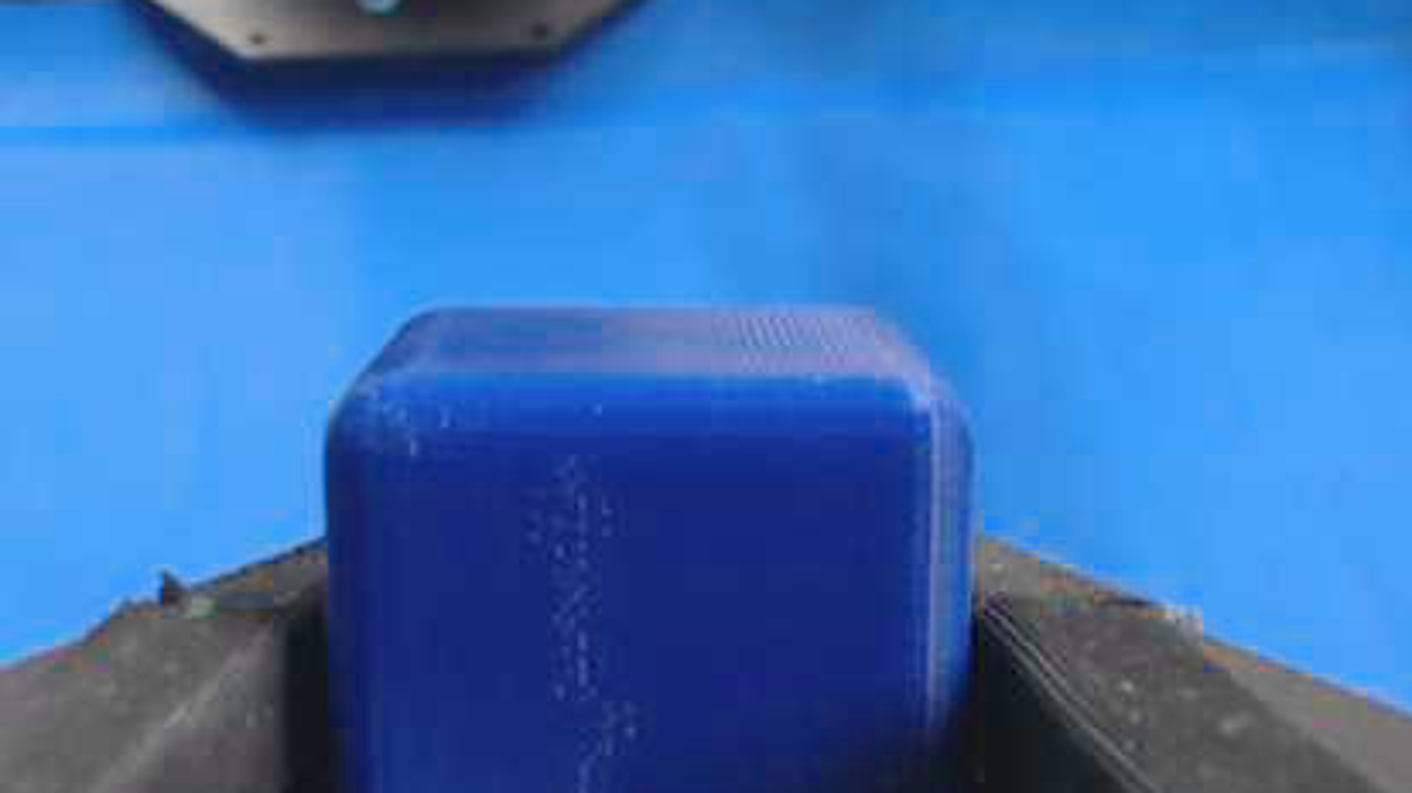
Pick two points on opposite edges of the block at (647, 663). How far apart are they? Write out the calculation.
Actual span ~ 3.5 cm
Edge pixels: (329, 663), (965, 663)
Span in pixels = 965 - 329 = 636 px
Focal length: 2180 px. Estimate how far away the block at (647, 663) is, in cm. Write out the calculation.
Depth = focal length * actual span / span in pixels = 2180 * 3.5 / 636 = 12.0 cm
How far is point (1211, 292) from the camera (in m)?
0.587
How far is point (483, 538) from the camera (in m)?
0.115
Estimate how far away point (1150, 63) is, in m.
0.640
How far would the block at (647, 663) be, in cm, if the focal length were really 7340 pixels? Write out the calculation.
Depth = focal length * actual span / span in pixels = 7340 * 3.5 / 636 = 40.4 cm
